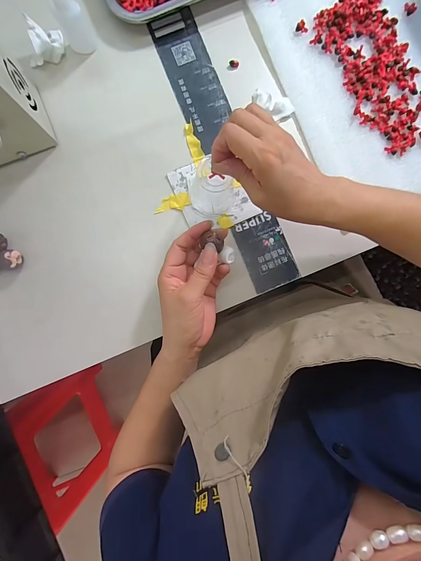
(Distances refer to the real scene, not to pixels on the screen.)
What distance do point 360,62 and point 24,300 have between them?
507 mm

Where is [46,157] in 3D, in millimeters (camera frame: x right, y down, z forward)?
(-206, -154, 359)

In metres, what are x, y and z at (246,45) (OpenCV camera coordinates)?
(0.045, -0.296, 0.361)

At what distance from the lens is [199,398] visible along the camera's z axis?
0.270 metres

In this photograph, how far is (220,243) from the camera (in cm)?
29.3

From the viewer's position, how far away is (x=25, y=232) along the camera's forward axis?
1.152ft

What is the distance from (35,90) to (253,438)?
456 mm

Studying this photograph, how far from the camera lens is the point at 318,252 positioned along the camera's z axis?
0.357m

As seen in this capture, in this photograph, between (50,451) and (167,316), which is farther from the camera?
(50,451)

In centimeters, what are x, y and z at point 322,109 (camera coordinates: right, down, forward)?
(14.0, -21.4, 35.8)

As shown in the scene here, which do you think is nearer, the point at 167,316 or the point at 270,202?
the point at 270,202

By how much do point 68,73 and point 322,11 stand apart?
1.073 feet

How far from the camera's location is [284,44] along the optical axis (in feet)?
1.179

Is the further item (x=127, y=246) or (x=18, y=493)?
(x=18, y=493)

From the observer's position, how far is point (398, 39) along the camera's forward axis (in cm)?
36.1

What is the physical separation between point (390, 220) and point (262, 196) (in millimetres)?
124

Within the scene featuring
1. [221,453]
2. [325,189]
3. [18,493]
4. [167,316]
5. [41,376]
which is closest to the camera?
[221,453]

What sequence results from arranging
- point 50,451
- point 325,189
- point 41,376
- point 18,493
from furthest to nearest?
point 50,451 > point 18,493 > point 41,376 > point 325,189

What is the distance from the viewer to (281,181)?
0.249 m

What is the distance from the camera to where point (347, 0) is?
35.3cm

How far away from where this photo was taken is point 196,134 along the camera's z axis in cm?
35.9

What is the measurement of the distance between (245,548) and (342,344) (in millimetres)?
148

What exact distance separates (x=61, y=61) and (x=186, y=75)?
157 mm
